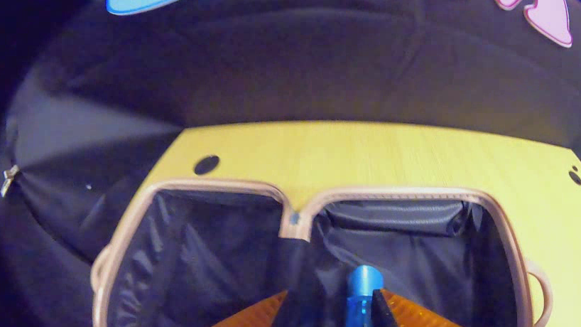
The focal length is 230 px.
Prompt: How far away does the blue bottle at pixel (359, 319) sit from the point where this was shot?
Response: 4.5 in

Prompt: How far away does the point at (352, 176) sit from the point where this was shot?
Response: 13.8 in

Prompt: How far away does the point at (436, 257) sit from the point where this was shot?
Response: 7.8 in

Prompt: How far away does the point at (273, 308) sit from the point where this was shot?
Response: 4.1 in

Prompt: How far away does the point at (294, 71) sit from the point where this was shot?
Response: 13.1 in

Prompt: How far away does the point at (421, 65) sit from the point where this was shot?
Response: 10.9 in

